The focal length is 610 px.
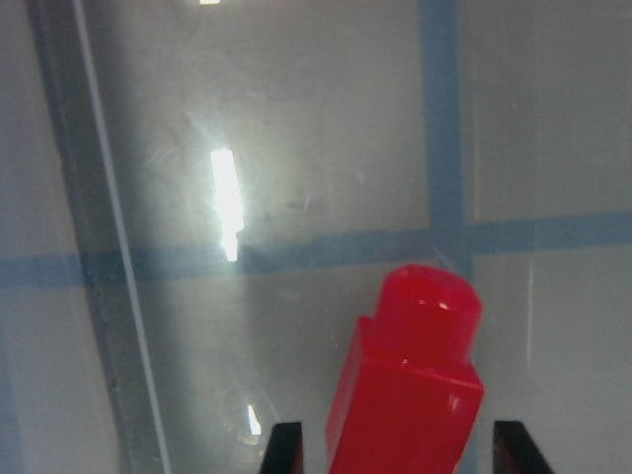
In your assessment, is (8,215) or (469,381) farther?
(8,215)

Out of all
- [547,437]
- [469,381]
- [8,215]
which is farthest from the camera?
[547,437]

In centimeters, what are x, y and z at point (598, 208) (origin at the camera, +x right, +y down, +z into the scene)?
(8.2, -0.8, 17.4)

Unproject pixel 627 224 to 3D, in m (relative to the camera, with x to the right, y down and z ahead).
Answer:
(0.091, -0.004, 0.174)

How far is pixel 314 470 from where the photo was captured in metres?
0.195

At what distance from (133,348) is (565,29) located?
153 mm

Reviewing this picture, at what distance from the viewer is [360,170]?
0.566 ft

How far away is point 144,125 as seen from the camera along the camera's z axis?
0.171 meters

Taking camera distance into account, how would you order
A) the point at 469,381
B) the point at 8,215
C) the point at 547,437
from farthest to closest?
the point at 547,437, the point at 8,215, the point at 469,381

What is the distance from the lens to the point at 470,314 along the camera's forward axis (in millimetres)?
164

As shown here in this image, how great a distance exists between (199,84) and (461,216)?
0.269 ft

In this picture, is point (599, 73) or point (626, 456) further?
point (626, 456)

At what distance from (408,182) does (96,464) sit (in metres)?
0.126

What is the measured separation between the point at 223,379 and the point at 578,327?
11.0 centimetres

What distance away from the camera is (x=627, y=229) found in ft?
0.574

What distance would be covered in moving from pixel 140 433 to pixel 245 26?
0.413 ft

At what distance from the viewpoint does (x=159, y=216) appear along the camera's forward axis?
0.177m

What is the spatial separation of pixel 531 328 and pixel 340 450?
7.2 cm

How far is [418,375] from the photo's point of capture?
0.487 ft

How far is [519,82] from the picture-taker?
0.166 m

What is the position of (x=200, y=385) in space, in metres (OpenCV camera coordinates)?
(-0.035, 0.045, 0.189)

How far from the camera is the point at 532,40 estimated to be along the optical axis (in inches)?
6.42

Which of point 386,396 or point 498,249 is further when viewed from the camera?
point 498,249
